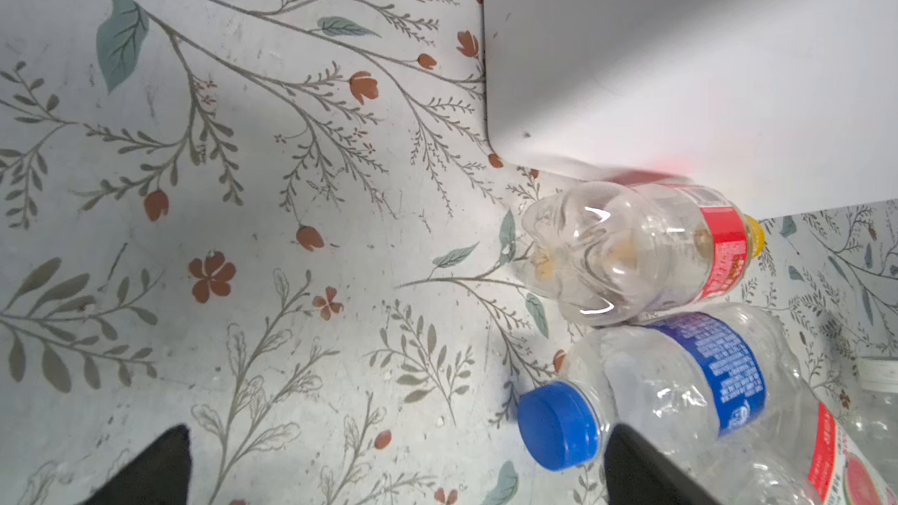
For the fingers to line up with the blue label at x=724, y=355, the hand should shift 15.4 cm right.
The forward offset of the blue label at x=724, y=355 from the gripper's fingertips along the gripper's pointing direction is 8.2 cm.
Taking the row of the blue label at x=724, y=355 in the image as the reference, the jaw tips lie below it.
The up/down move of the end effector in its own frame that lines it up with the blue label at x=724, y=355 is 5.4 cm down.
